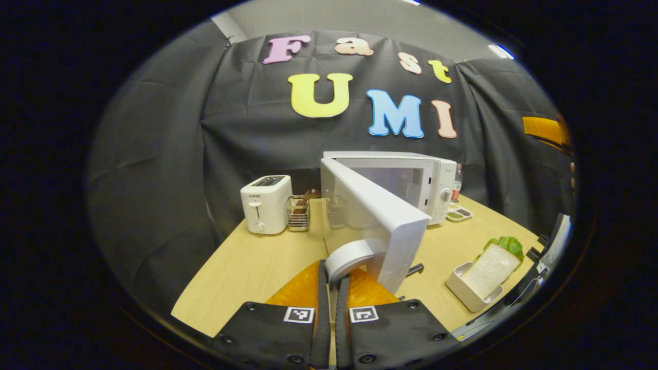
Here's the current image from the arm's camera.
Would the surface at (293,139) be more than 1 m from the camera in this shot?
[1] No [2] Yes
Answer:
[1]
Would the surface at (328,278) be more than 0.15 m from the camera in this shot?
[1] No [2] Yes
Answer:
[1]
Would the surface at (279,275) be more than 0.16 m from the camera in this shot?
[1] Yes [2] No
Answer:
[1]
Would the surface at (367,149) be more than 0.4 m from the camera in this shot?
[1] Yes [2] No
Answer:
[1]
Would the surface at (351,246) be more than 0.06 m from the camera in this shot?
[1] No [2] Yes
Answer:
[2]
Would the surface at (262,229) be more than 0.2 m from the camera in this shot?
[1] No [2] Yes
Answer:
[2]
